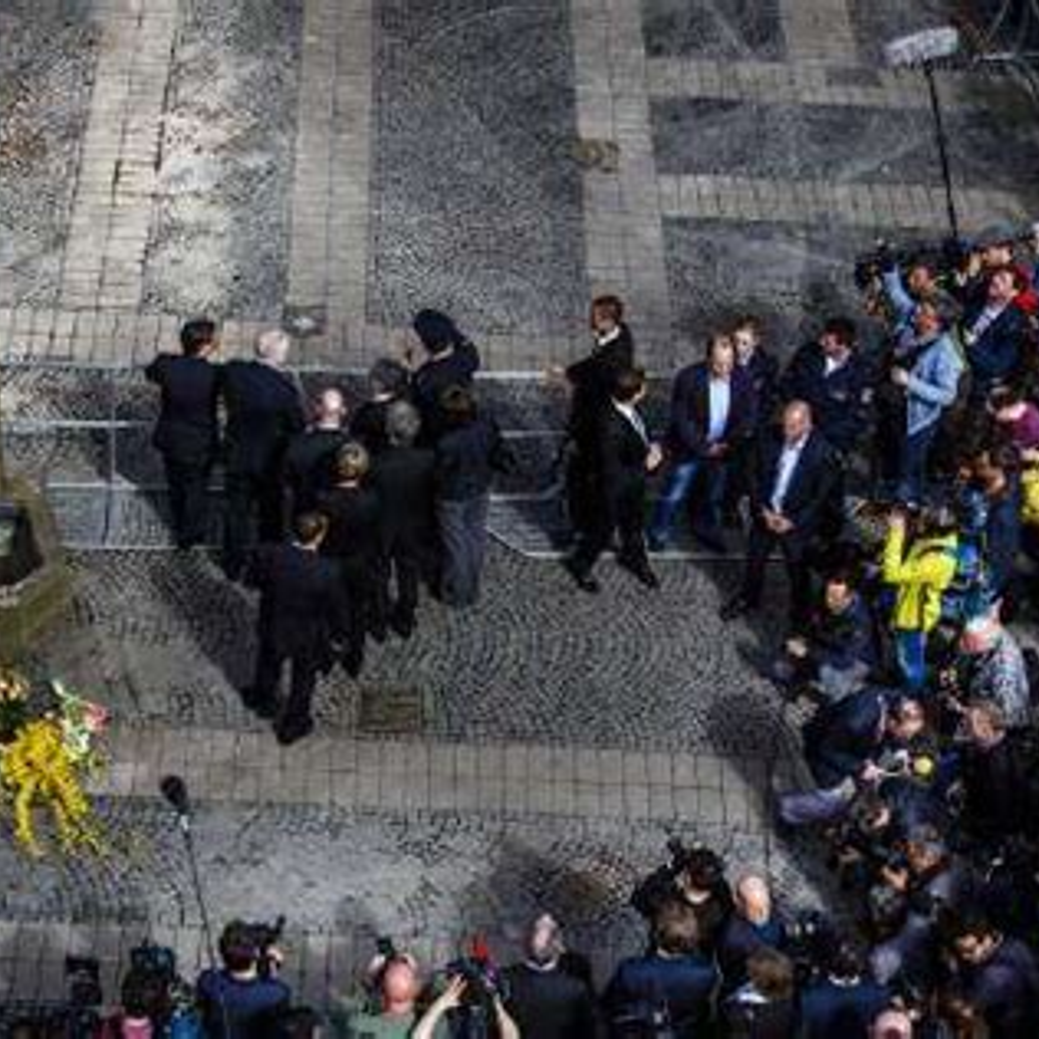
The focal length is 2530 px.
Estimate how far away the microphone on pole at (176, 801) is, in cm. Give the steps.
Endpoints: (163, 776), (189, 829)
True size ~ 32.4 cm
Apparent size = sqrt((189 - 163)**2 + (829 - 776)**2) = 59 px
Distance from the camera = focal length * true size / apparent size = 2530 * 32.4 / 59 = 1389.4 cm
